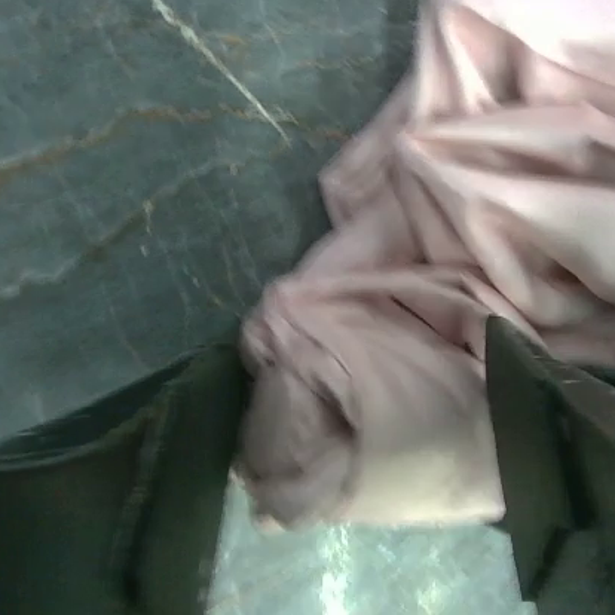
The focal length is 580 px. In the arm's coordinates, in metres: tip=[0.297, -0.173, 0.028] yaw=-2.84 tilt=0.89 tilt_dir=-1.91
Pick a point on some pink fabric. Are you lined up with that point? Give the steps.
Pink fabric: at (599, 162)
Going straight down, the gripper lands at: (364, 337)
Offset right in the image ≈ 0.057 m
Offset up in the image ≈ 0.044 m
Image right, in the arm's axes = (cos(yaw), sin(yaw)) = (cos(-2.84), sin(-2.84)) = (-0.955, -0.297)
Image up, in the arm's axes = (-sin(yaw), cos(yaw)) = (0.297, -0.955)
Move = offset right · image right + offset up · image up = 0.057 · (-0.955, -0.297) + 0.044 · (0.297, -0.955) = (-0.041, -0.059) m
Target = tip + move = (0.297, -0.173) + (-0.041, -0.059) = (0.256, -0.232) m
Distance to move = √((-0.041)² + (-0.059)²) = 0.072 m
Lined up (within 0.02 m)? 0.072 ≥ 0.02, so no
